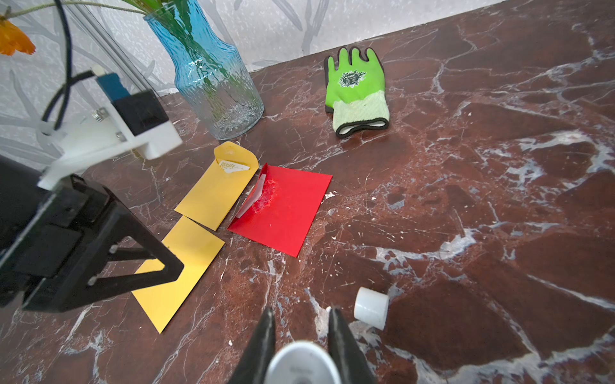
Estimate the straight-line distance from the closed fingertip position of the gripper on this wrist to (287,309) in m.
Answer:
0.125

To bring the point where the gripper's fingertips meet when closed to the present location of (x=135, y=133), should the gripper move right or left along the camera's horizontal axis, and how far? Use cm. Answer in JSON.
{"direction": "left", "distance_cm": 12.5}

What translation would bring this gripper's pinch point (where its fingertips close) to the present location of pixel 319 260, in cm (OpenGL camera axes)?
(1.9, -1.4, -12.9)

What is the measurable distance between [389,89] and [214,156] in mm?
325

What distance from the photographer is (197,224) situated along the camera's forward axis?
1.041 feet

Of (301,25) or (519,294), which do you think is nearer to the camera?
(519,294)

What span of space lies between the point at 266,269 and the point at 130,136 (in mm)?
167

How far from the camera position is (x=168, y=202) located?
1.236 feet

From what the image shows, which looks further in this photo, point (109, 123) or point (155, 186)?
point (155, 186)

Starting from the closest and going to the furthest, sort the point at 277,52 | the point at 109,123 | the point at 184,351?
the point at 109,123
the point at 184,351
the point at 277,52

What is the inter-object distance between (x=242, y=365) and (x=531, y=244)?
23.1 centimetres

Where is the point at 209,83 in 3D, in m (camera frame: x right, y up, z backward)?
(-0.147, 0.167, -0.352)

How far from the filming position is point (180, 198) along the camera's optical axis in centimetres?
36.9

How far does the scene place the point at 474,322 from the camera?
159mm

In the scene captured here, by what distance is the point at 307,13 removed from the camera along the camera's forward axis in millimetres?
501

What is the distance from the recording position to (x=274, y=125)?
1.317 ft

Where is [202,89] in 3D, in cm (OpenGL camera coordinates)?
(-15.9, 15.9, -35.4)

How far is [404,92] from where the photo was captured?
1.089ft

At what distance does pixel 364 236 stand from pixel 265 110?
32.9 centimetres

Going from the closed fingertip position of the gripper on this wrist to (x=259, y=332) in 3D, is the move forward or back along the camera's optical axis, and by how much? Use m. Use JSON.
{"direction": "back", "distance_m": 0.018}

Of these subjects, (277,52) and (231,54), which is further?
(277,52)

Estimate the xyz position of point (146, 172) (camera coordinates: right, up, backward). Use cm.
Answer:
(-32.7, 4.1, -46.2)

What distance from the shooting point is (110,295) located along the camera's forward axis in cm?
15.6

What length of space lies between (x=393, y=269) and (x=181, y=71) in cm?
40.4

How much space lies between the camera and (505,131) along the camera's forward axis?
23.9 centimetres

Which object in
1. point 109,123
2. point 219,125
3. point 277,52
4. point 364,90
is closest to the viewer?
point 109,123

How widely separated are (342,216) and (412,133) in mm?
142
